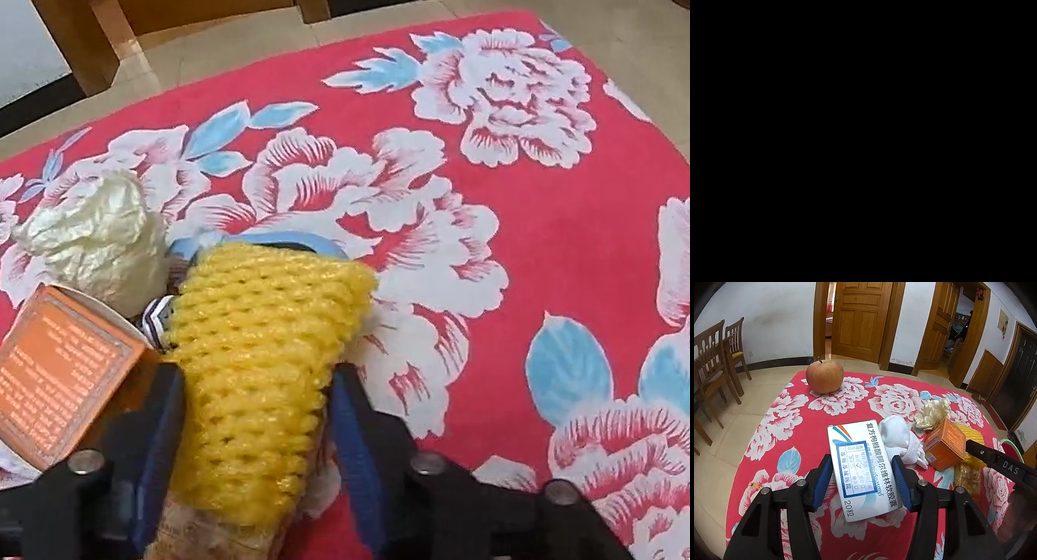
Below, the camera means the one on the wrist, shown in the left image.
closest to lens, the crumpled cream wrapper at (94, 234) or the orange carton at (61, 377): orange carton
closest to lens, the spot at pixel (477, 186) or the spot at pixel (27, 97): spot at pixel (477, 186)
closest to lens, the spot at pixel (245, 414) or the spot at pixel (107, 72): spot at pixel (245, 414)
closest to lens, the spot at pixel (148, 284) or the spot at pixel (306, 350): spot at pixel (306, 350)
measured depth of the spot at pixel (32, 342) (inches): 4.4
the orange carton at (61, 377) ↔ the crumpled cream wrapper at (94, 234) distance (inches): 1.9
